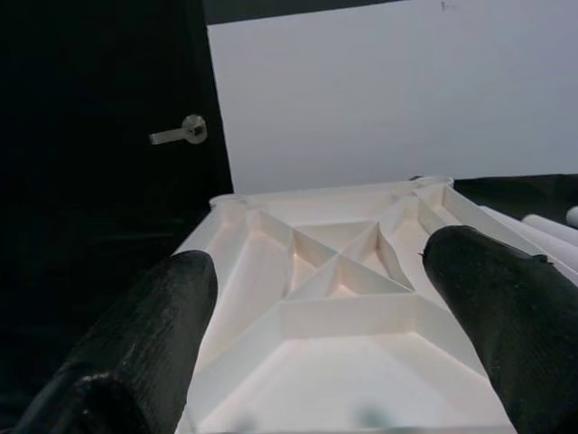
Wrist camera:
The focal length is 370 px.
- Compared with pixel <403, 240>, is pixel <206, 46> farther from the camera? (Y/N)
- Y
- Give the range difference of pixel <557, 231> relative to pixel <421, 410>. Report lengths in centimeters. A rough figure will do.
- 12 centimeters
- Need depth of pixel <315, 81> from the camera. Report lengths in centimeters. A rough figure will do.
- 62 centimeters
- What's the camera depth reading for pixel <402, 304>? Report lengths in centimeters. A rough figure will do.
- 27 centimeters
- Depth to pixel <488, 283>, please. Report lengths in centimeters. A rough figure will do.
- 8 centimeters
